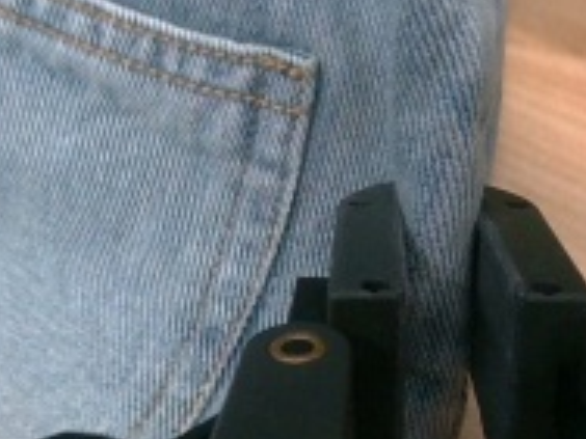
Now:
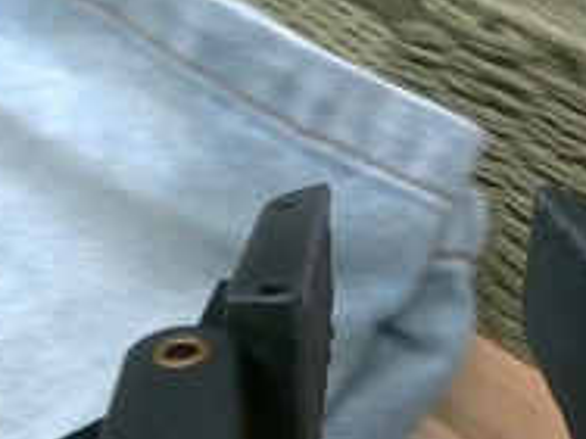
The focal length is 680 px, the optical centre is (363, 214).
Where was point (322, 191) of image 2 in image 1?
moved
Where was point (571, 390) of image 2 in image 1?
on the gripper
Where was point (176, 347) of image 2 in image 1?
on the gripper
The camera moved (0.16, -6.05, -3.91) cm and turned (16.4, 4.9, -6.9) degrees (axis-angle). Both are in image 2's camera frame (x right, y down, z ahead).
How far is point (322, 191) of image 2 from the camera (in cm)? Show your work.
Same point in image 1: it moved, so can't triangulate
Depth by eye ~ 10.5 cm
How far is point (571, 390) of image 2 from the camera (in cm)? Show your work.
Same point in image 1: it moves with the camera, so can't triangulate
Depth by eye ~ 8.9 cm
